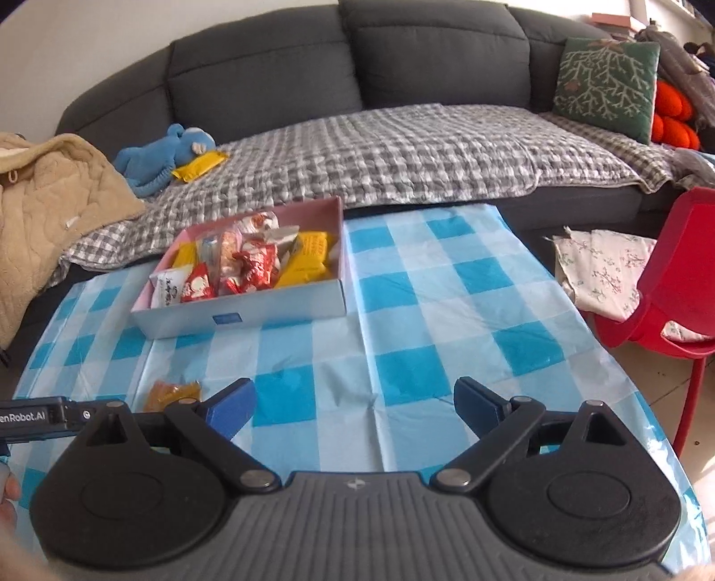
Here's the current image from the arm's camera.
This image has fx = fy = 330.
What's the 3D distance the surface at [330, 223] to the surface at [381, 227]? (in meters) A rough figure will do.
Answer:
0.07
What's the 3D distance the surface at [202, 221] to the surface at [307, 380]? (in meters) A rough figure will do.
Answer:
0.36
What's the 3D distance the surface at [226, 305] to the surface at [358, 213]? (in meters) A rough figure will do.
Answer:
0.26
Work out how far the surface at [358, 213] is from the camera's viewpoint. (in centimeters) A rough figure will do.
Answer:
49
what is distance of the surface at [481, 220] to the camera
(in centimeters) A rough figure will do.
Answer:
44
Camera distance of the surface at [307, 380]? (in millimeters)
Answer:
279
